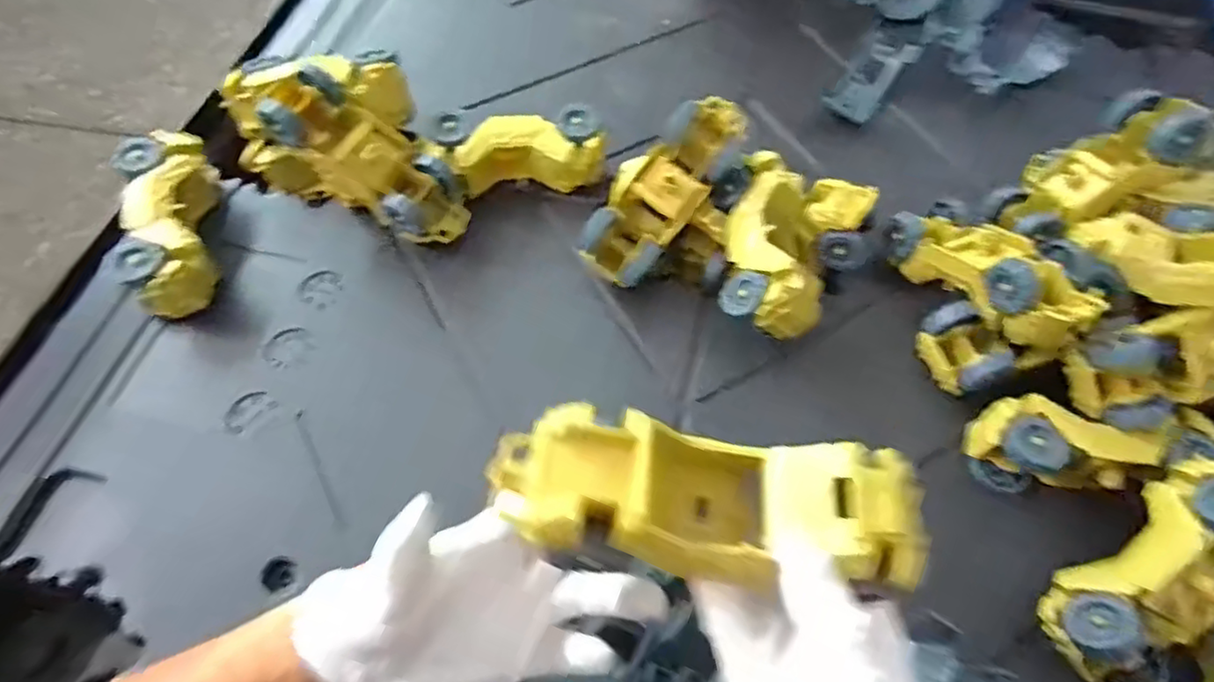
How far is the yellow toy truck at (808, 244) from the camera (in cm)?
54.9
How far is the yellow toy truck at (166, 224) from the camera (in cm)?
55.4
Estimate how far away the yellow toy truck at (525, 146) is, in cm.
59.3
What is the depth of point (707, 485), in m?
0.246
